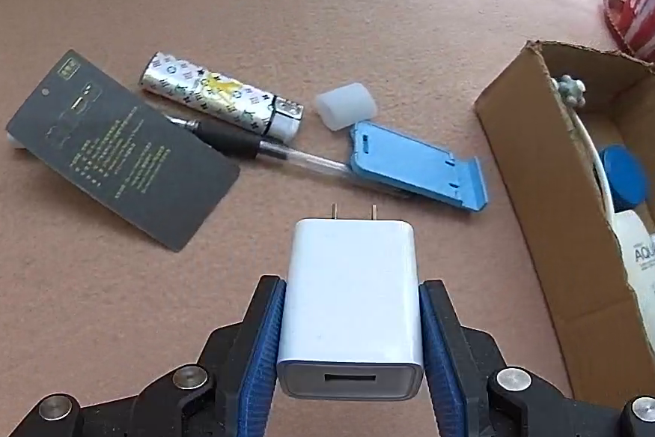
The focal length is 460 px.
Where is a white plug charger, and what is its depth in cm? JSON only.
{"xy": [350, 342], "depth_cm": 10.1}
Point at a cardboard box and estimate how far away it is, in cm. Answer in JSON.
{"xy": [629, 108], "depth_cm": 33.8}
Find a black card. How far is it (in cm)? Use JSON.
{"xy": [80, 121], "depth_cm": 17.1}
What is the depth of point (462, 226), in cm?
24.7
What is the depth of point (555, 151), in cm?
23.0
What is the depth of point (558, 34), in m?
0.40
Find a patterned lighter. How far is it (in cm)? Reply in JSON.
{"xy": [171, 77], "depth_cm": 20.9}
